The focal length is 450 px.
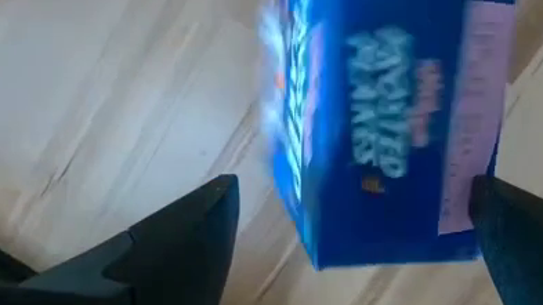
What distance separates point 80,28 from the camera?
224mm

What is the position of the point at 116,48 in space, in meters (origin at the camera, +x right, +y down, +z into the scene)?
(-0.074, -0.051, 0.223)

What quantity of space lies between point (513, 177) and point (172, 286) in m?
0.188

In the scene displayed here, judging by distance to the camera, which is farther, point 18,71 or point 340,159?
point 18,71

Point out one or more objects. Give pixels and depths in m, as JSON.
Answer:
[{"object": "blue box", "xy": [390, 102], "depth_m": 0.093}]

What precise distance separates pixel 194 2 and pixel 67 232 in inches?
5.46

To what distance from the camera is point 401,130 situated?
9.5 cm

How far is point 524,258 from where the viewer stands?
0.265 feet

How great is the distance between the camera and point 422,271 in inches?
8.85

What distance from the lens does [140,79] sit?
0.738ft

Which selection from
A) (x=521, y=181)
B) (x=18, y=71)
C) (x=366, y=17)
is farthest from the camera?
(x=18, y=71)

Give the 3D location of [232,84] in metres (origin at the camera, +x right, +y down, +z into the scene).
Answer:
(-0.018, -0.033, 0.218)

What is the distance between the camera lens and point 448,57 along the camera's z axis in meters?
0.090

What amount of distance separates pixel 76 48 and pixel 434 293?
217 millimetres

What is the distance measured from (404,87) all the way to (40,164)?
0.696 ft

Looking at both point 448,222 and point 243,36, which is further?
point 243,36

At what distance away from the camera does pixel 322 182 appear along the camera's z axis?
0.319 feet

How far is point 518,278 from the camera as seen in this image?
0.272 feet
